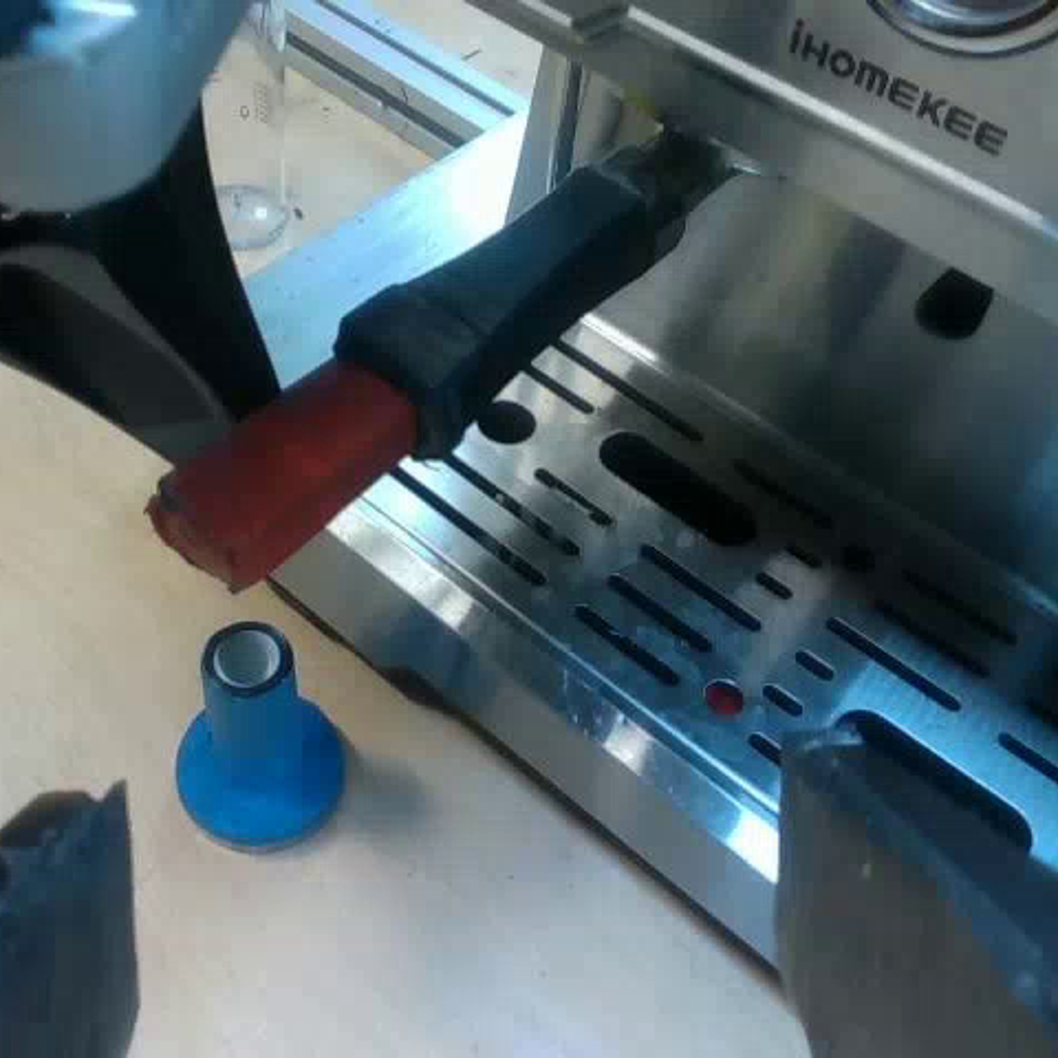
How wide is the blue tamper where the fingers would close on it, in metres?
Around 0.048 meters.
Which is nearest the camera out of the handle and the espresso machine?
The handle.
